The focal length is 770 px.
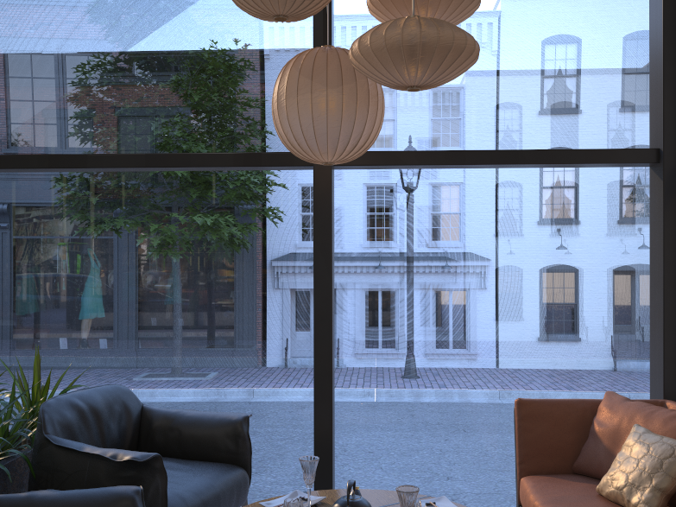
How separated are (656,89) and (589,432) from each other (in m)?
1.83

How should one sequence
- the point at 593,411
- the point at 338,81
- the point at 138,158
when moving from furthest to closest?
the point at 138,158, the point at 593,411, the point at 338,81

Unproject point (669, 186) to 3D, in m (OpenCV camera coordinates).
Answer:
(1.72, -0.35, 3.97)

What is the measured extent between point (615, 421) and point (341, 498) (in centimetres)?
148

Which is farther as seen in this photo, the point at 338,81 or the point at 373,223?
the point at 373,223

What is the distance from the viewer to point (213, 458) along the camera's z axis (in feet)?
12.6

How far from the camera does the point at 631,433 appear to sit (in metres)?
3.37

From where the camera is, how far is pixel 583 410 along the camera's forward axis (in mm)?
3842

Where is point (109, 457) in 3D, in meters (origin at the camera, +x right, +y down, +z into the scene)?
(-0.93, 0.83, 3.09)

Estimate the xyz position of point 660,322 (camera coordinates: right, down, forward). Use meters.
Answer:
(1.69, 0.36, 4.00)

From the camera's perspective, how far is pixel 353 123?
2.99m

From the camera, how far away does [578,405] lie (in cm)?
386

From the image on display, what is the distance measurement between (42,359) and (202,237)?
3.77 ft

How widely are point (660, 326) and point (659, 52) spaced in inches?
56.5

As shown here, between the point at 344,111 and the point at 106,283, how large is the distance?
2029mm

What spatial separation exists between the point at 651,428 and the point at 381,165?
72.8 inches

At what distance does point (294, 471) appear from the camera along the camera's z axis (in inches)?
167

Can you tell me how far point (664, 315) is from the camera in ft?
13.0

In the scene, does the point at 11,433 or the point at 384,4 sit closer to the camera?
the point at 384,4

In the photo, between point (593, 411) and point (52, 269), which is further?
point (52, 269)

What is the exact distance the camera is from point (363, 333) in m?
4.24

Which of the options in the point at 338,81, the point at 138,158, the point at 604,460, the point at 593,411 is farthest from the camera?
the point at 138,158

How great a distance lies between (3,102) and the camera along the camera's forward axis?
4.37 meters
